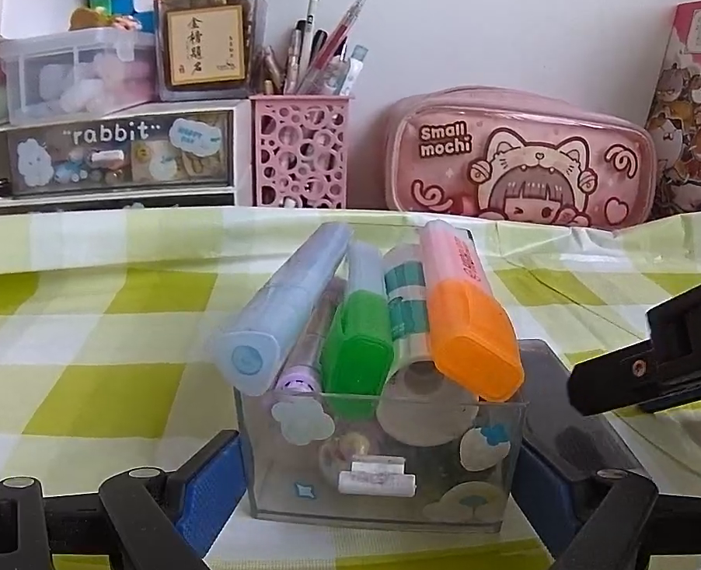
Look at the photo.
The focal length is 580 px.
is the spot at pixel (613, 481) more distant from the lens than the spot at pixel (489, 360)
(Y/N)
N

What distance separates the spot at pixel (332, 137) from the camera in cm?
42.0 cm

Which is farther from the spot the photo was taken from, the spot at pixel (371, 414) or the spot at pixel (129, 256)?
The spot at pixel (129, 256)

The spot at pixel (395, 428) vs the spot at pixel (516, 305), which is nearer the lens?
The spot at pixel (395, 428)

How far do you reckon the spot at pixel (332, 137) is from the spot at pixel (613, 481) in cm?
36.1 cm

